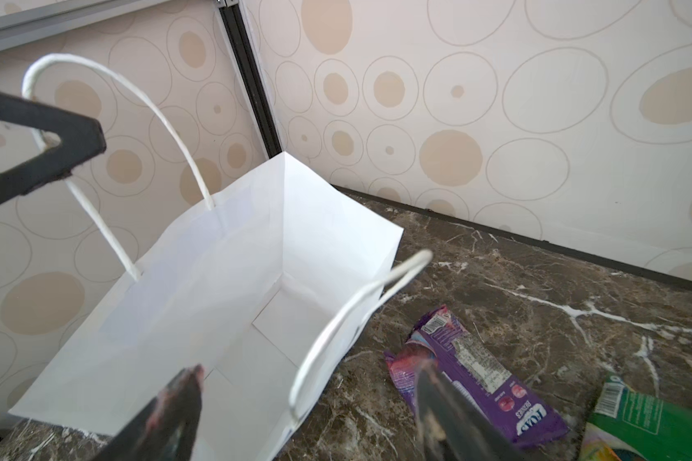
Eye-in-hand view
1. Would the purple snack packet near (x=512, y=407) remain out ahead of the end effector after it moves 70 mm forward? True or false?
true
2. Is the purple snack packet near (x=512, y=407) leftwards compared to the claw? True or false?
false
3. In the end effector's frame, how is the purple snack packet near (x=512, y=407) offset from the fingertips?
216 mm to the right, 206 mm down and 112 mm forward
